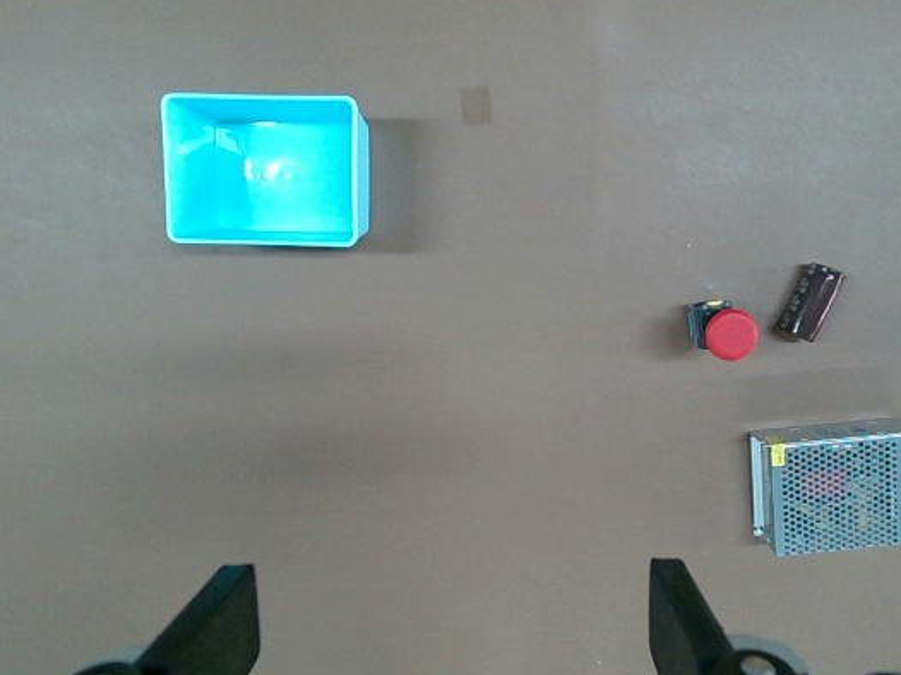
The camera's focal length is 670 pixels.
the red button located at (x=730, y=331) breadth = 3.7 cm.
